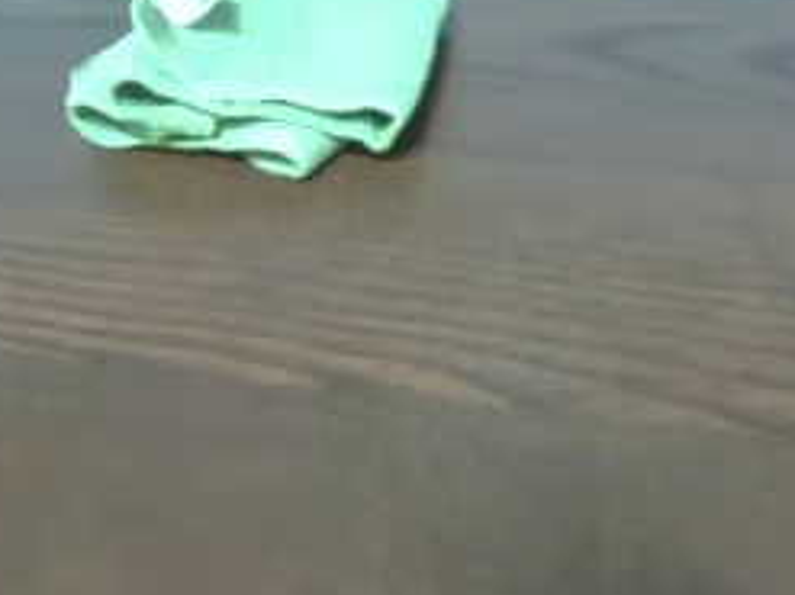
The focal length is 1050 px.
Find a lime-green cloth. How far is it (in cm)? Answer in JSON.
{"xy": [271, 59], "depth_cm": 42.5}
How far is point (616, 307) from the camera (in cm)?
36.1
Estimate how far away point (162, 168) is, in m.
0.416
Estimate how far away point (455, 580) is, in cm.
27.7
